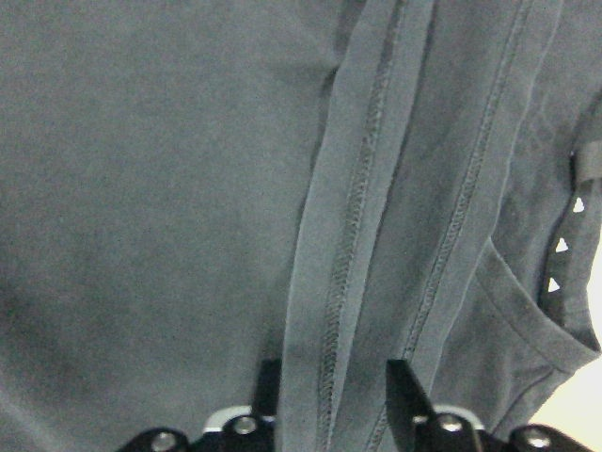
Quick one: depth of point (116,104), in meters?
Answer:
Along the camera's viewing axis, point (116,104) is 0.153 m out.
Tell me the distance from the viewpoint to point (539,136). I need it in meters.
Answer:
The estimated depth of point (539,136) from the camera is 0.211 m.
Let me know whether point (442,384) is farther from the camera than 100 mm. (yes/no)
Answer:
Yes
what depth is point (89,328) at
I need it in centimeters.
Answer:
Measured from the camera, point (89,328) is 15.8 cm away.
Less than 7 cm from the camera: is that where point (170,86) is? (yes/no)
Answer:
No
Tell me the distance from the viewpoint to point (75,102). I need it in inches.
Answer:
Point (75,102) has a depth from the camera of 5.9 in.
